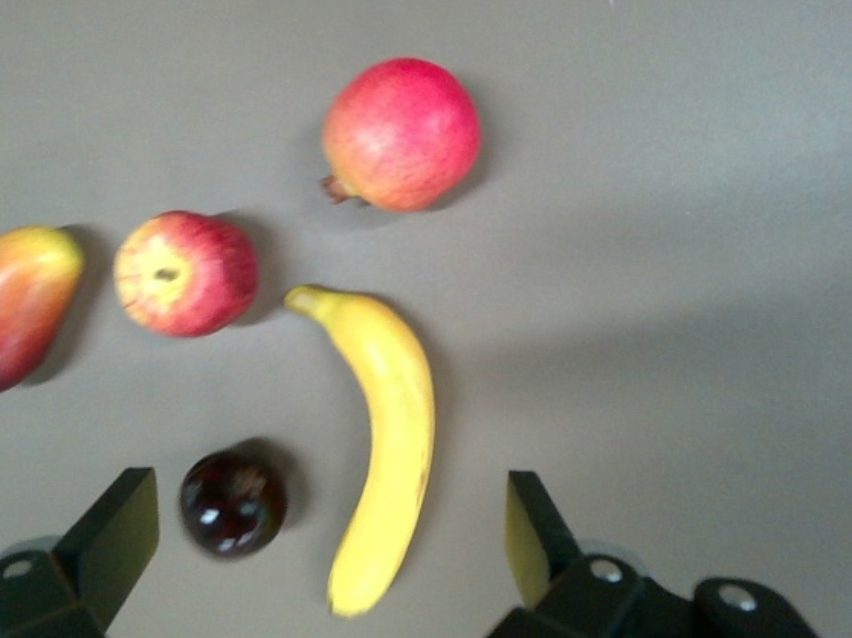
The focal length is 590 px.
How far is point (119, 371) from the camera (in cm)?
38.2
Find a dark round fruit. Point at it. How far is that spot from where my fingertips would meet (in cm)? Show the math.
Where the fingertips would meet: pixel (331, 501), depth ≈ 16.4 cm
Dark round fruit: pixel (234, 502), depth ≈ 31.9 cm
Ahead = object depth - fingertip depth = 31.9 - 16.4 = 15.5 cm
Right of the fingertips ≈ -6.2 cm
Down from the fingertips ≈ 5.9 cm
Total distance = √(ahead² + right² + down²) = √(15.5² + (-6.2)² + 5.9²) = 17.7 cm
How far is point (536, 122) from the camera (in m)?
0.330
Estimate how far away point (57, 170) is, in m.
0.383
